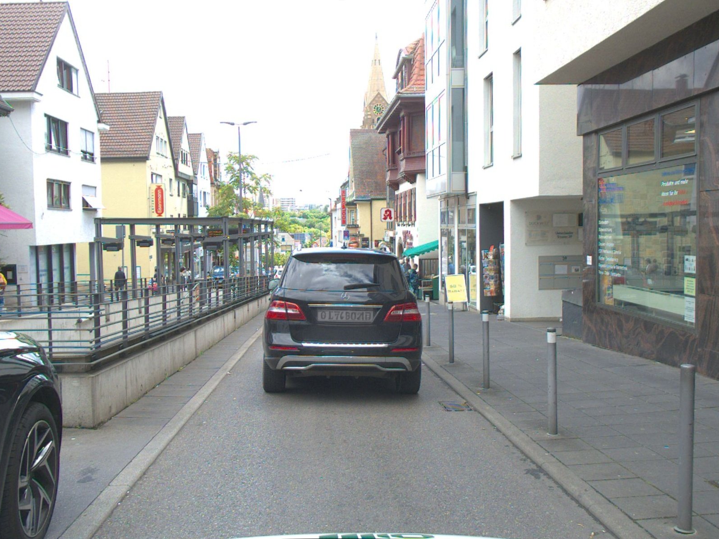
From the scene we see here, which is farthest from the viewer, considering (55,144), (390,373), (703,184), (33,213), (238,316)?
(55,144)

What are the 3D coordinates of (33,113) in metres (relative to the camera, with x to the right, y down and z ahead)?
(-13.45, -6.13, 29.58)

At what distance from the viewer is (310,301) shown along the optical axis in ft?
26.5

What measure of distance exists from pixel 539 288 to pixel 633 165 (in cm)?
756

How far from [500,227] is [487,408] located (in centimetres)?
1405

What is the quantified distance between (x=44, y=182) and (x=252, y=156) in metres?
10.0

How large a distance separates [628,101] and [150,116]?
4653cm

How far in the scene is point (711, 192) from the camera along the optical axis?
8.99m

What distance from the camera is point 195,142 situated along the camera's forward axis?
75.4 m

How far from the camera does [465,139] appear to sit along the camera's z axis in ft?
75.1

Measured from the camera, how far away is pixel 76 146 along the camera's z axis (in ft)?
113

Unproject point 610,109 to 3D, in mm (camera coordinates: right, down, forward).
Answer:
(3986, -2426, 11637)

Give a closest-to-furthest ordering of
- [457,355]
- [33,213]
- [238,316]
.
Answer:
[457,355] → [238,316] → [33,213]

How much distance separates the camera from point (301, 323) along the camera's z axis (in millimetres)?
7972

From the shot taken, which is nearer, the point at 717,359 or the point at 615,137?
the point at 717,359

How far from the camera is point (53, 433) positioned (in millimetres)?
3873

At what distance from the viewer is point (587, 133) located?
501 inches

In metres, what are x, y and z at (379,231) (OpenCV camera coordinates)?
(1.92, -3.49, 69.92)

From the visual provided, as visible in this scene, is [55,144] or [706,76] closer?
[706,76]

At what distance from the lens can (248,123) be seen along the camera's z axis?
34637 mm

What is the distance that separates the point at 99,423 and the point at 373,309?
10.2ft

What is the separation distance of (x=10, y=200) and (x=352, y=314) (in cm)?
2615
